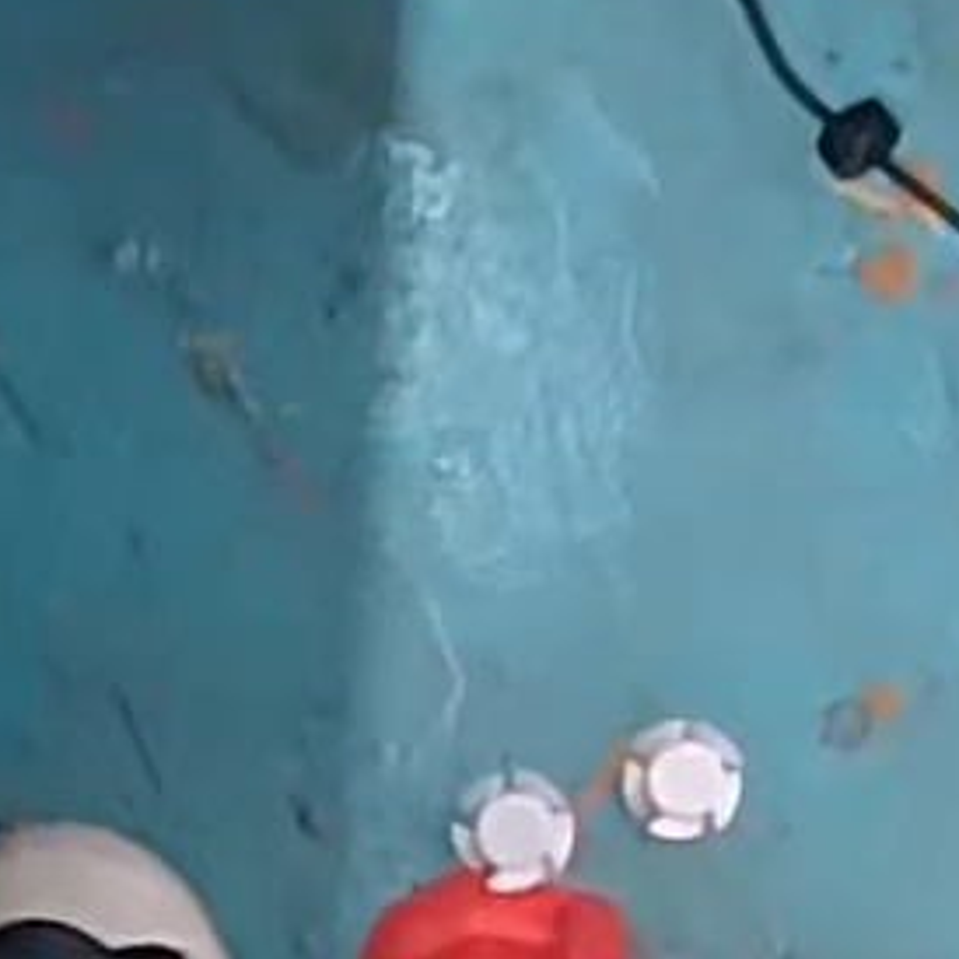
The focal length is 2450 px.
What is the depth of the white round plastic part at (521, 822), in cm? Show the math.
Edge pixels: (513, 765), (513, 894)
Actual size ≈ 4.4 cm
Size in the image = 894 - 765 = 129 px
Depth = focal length * actual size / size in the image = 2450 * 4.4 / 129 = 83.6 cm
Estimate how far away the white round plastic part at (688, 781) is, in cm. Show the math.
Edge pixels: (618, 781), (744, 781)
Actual size ≈ 4.3 cm
Size in the image = 744 - 618 = 126 px
Depth = focal length * actual size / size in the image = 2450 * 4.3 / 126 = 83.6 cm
